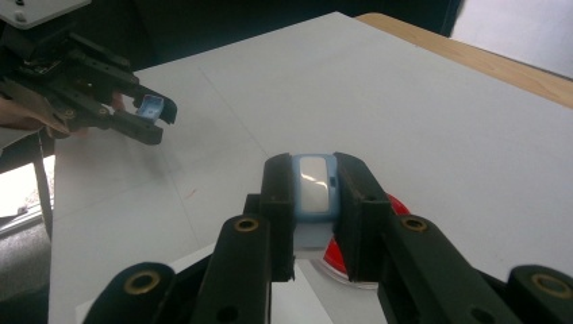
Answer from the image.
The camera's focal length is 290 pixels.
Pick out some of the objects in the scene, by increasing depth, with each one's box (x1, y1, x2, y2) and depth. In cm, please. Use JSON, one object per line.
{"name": "white paper sheet", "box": [76, 244, 332, 324], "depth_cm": 19.4}
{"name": "red round lid", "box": [324, 193, 411, 274], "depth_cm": 19.9}

